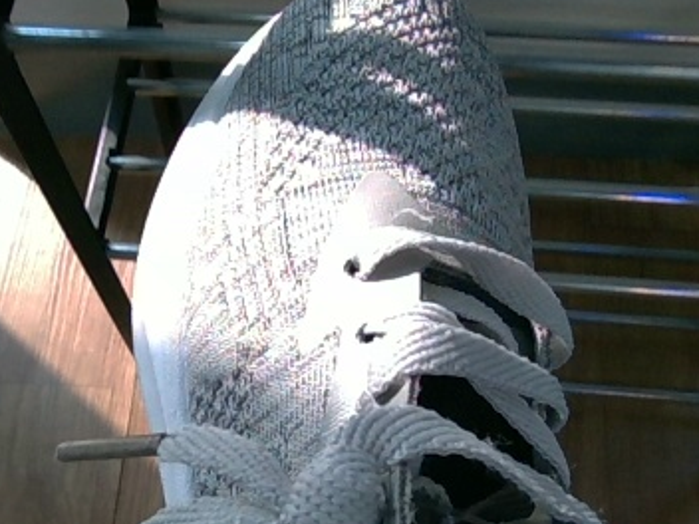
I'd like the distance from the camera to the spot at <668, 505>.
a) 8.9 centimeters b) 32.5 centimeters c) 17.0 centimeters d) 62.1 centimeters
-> d) 62.1 centimeters
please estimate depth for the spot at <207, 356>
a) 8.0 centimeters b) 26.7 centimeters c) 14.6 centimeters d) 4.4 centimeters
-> c) 14.6 centimeters
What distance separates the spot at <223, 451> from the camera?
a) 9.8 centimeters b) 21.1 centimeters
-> a) 9.8 centimeters
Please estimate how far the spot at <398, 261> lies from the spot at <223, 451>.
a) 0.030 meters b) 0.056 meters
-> b) 0.056 meters
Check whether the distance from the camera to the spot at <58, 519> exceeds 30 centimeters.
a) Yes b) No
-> a) Yes
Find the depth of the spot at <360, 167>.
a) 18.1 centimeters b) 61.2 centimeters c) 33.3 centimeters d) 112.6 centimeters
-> a) 18.1 centimeters
